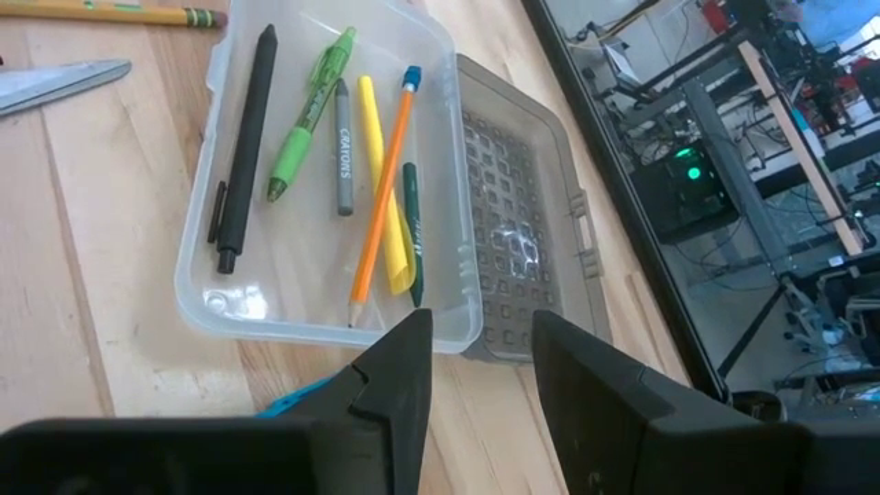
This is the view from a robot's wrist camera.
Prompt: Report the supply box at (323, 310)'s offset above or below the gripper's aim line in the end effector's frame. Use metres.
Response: 0.043 m down

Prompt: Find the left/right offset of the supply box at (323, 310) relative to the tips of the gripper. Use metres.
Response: 0.065 m to the left

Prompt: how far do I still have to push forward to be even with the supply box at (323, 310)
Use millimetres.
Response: 89 mm

